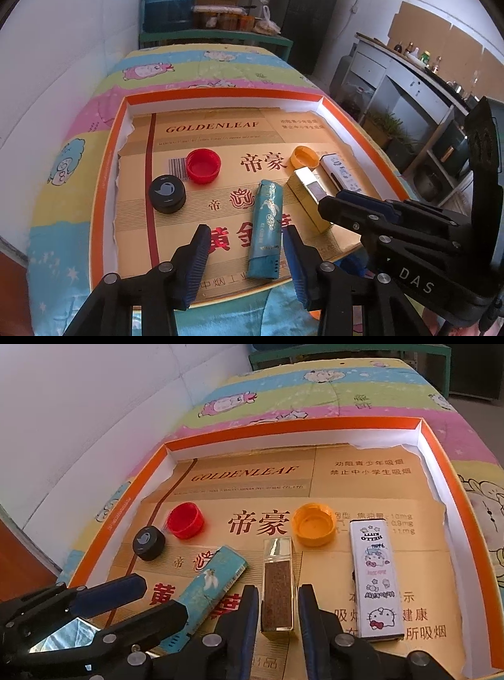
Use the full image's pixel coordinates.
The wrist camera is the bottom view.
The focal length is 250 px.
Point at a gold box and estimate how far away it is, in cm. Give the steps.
Pixel: (277, 587)
Opposite edges: (262, 586), (293, 586)
Span in the image = 293 − 262 = 31 px
True span ≈ 1.7 cm
Distance = focal length × true span ÷ span in the image = 250 × 1.7 ÷ 31 = 13.7 cm
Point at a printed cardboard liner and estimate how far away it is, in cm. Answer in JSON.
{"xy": [242, 488], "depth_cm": 22.3}
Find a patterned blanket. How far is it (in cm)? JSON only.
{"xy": [364, 391], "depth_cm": 35.0}
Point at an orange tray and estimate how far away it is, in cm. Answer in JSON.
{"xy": [467, 523], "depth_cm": 12.6}
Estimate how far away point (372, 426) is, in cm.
22.0
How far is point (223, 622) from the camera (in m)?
0.093
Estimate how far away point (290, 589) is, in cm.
13.1
